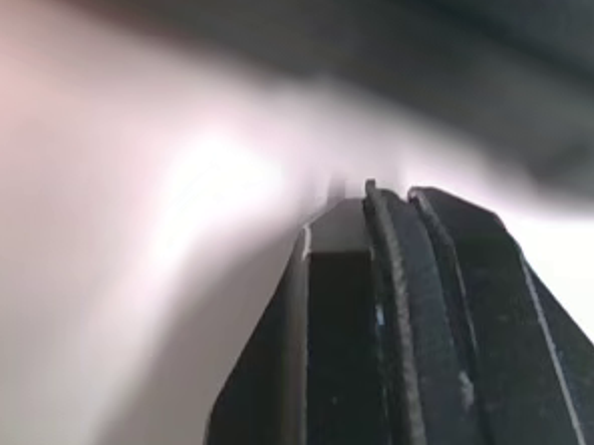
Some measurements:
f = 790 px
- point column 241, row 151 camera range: 99mm
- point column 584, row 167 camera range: 98mm
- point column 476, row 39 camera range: 78mm
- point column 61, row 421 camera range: 86mm
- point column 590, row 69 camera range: 77mm
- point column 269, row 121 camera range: 100mm
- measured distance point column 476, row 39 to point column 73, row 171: 48mm
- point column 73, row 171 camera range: 92mm
